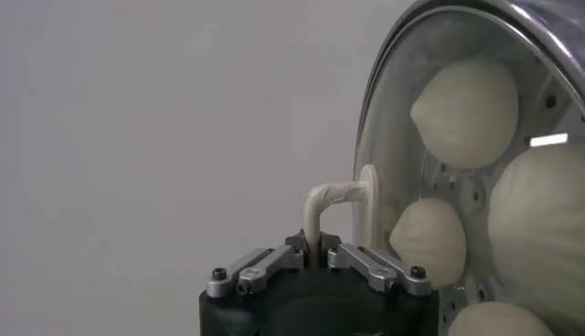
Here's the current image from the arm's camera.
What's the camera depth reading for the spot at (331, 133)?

about 48.4 cm

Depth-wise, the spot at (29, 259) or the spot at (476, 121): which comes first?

the spot at (476, 121)

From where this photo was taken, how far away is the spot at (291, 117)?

about 48.2 cm

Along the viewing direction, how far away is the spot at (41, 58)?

about 45.8 cm

